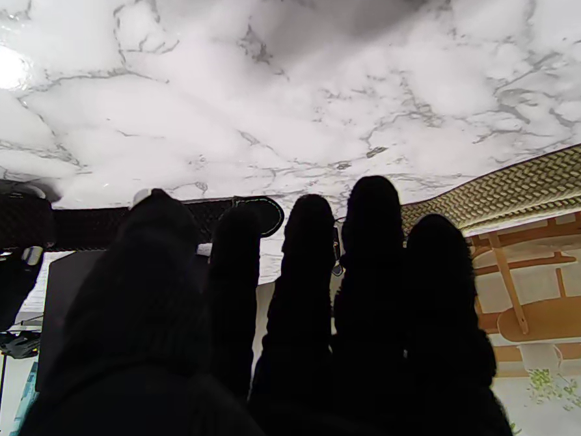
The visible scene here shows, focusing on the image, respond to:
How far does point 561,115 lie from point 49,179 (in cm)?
31.3

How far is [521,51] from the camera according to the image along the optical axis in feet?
0.502

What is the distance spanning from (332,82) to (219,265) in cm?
9.6

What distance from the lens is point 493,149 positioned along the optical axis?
0.235 m

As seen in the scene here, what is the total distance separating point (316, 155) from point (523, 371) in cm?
50.7

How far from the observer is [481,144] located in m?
0.226

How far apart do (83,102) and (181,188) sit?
0.332 ft

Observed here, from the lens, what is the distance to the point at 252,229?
0.453 feet

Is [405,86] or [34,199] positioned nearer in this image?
[405,86]

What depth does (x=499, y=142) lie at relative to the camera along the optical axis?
22.6 cm

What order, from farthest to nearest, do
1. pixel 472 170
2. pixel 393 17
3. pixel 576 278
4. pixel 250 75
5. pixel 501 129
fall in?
1. pixel 576 278
2. pixel 472 170
3. pixel 501 129
4. pixel 250 75
5. pixel 393 17

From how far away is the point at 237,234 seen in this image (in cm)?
13.4

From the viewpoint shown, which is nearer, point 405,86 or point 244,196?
point 405,86

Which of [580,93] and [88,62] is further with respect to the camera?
[580,93]

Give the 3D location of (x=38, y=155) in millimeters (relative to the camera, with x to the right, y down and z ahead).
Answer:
(-143, -36, 199)

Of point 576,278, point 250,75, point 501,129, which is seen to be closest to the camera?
point 250,75

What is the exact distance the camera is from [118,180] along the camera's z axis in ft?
0.774

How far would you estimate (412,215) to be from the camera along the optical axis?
0.315m

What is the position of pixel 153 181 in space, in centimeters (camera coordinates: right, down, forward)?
(-9.4, -2.5, 24.2)

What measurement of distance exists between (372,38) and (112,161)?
0.160 m

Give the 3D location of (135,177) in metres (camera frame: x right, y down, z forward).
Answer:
(-0.103, -0.027, 0.236)

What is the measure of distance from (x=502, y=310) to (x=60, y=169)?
609 mm

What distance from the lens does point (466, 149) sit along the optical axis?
0.762 ft
